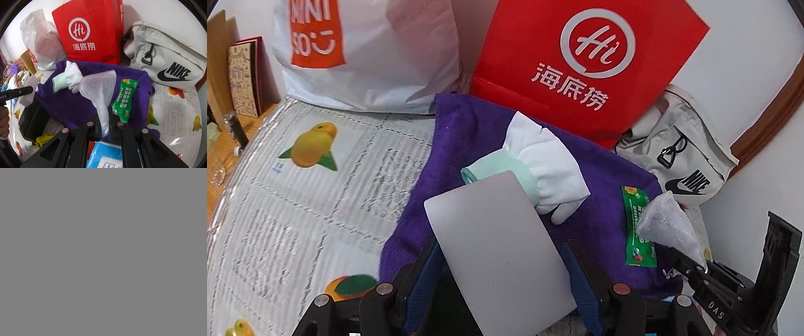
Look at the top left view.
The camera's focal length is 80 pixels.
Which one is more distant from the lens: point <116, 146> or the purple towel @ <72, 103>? The purple towel @ <72, 103> is further away.
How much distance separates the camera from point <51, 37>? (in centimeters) About 24.3 centimeters from the camera.
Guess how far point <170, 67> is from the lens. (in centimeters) Around 16.2 centimeters.
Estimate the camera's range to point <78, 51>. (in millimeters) 265 millimeters.
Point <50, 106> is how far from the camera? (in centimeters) Point <50, 106> sits about 19.5 centimeters away.
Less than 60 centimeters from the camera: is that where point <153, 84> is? Yes.
